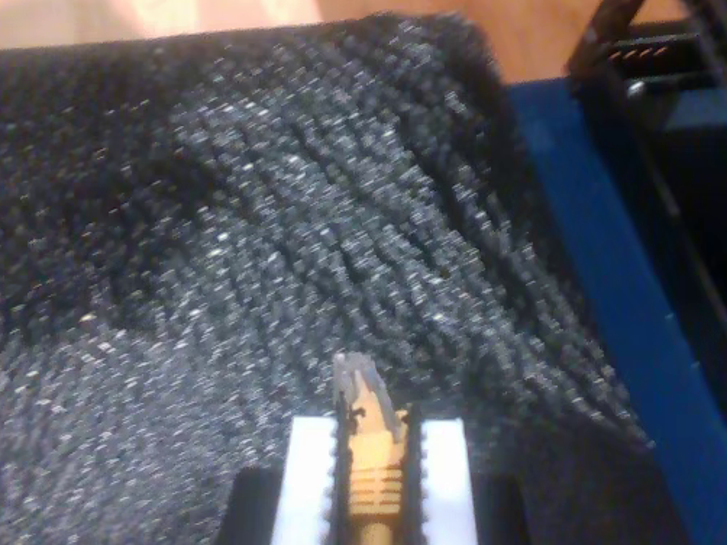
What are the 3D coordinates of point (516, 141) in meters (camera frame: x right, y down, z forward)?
(0.094, -0.081, 0.538)

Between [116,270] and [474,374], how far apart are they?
193mm

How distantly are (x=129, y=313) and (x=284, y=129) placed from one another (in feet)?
0.453

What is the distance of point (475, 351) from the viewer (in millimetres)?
475

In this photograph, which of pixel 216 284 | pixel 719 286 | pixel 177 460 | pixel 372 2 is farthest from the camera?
pixel 372 2

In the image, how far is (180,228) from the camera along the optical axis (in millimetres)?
467

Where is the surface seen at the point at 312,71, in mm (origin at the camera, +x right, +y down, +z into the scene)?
(-31, -120, 527)

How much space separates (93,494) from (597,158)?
0.372 m

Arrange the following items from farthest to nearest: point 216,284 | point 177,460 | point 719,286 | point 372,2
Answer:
point 372,2, point 719,286, point 216,284, point 177,460

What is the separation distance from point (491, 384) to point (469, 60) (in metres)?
0.213

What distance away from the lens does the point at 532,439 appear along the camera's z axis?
0.462 meters

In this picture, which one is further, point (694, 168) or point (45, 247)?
point (694, 168)

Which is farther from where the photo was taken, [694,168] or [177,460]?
[694,168]

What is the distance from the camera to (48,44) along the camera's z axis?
2.028 feet

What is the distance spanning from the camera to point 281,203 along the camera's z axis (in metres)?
0.484

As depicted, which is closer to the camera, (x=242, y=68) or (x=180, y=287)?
(x=180, y=287)

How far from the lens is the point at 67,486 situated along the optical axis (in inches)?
16.09

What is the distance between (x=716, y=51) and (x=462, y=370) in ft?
0.706

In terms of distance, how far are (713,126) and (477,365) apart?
9.64 inches

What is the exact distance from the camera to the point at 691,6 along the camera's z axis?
0.475 m

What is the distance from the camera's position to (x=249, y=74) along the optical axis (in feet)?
1.695

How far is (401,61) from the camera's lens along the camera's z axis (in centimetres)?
54.5

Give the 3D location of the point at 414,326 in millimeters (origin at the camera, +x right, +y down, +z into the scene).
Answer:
(28, 29, 473)
